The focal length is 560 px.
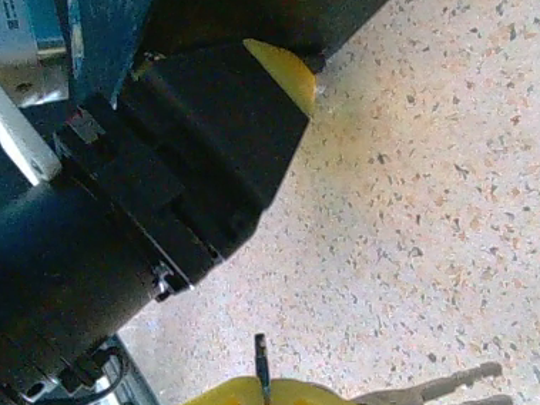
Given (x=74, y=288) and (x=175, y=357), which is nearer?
(x=74, y=288)

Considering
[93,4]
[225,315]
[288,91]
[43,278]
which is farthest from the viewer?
[225,315]

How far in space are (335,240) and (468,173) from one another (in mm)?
81

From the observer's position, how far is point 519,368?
16.3 centimetres

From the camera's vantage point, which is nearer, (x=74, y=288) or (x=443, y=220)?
(x=74, y=288)

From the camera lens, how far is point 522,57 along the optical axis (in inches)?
6.18

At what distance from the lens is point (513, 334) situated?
0.16 meters

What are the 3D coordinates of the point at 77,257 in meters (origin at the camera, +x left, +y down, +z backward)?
(0.058, 0.017, -0.167)

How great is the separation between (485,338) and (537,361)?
0.061ft

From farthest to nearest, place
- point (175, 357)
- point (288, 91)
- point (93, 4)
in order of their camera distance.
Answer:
point (175, 357) > point (93, 4) > point (288, 91)

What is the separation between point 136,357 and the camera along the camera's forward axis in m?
0.59

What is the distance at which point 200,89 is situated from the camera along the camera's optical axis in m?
0.17

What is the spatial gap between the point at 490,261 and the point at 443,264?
0.066 ft

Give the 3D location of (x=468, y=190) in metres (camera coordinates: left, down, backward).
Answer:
(-0.062, -0.004, -0.177)

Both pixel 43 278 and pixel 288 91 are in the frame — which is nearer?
pixel 43 278

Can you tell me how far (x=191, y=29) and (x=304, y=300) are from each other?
144 mm

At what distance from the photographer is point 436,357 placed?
7.60 inches

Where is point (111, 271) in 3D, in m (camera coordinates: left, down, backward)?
(0.049, 0.021, -0.172)

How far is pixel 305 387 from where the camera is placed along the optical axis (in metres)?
0.09

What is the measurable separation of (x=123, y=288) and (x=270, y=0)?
0.10 meters

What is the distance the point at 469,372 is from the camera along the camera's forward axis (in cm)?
18.0

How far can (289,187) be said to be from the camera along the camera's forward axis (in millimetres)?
278

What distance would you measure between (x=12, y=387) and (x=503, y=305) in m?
0.15
